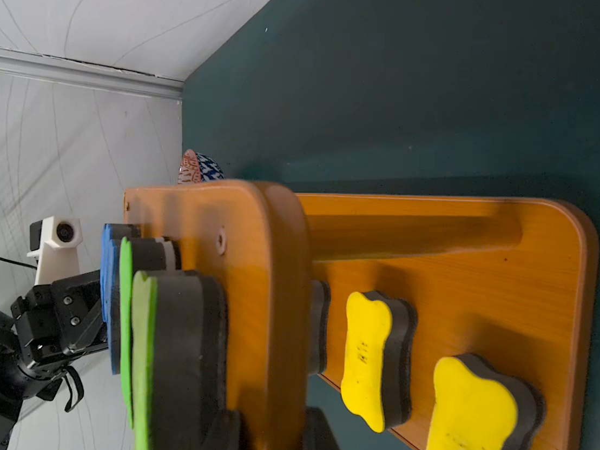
Q1. Which sits closer to the camera, the spot at pixel (300, 354) or the spot at pixel (532, 261), in this frame? Answer in JSON.
A1. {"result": "spot at pixel (300, 354)"}

Q2. What's the distance to the spot at pixel (342, 58) from the camera position in centimeters? A rough figure will do. Answer in JSON.
A2. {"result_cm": 29}

Q3. Does the spot at pixel (252, 93) appear closer to the camera than the spot at pixel (46, 163) in this picture? Answer in JSON.
A3. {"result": true}

